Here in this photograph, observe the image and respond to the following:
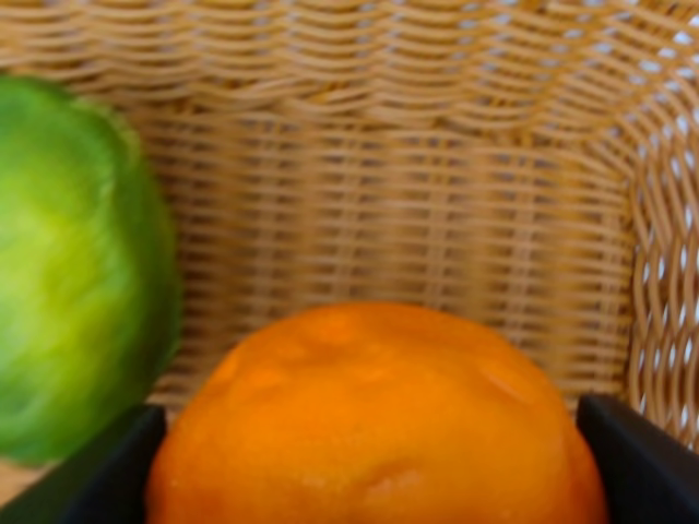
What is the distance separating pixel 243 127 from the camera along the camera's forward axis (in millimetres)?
185

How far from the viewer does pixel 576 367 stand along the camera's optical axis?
18.7 cm

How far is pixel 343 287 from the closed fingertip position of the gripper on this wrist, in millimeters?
69

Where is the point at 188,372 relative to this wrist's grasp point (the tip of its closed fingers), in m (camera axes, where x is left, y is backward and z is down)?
(0.048, -0.060, -0.002)

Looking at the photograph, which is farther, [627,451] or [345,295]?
[345,295]

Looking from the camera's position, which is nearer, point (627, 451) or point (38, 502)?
point (38, 502)

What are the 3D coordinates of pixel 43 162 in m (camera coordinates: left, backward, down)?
(0.061, -0.132, -0.021)

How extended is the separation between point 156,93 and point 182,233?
3.9 cm

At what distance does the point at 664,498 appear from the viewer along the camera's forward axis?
0.313ft

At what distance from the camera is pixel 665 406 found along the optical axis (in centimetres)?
17.6

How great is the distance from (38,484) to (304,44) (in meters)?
0.122

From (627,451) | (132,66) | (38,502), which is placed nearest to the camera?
(38,502)

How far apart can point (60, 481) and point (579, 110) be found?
15.8 centimetres

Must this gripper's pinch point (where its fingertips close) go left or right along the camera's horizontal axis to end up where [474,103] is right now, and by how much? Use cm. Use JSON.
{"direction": "right", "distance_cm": 3.1}

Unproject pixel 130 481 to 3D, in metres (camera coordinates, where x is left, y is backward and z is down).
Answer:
(0.036, -0.110, 0.036)

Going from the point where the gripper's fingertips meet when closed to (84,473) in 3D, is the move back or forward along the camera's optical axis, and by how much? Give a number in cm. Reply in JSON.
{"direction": "back", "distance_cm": 2.4}

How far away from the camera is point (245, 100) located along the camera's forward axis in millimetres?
183

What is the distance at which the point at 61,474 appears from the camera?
91 millimetres

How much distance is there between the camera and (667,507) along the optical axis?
0.095 m

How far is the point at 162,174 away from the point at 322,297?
0.056m

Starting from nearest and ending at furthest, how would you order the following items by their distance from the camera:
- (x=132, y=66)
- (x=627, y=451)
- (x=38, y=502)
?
(x=38, y=502) < (x=627, y=451) < (x=132, y=66)

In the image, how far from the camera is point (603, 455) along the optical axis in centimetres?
11.4

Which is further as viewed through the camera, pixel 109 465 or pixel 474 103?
pixel 474 103

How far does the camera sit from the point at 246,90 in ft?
0.596

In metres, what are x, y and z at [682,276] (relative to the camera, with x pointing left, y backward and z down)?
(-0.088, -0.175, 0.003)

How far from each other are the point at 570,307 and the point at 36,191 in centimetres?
13.9
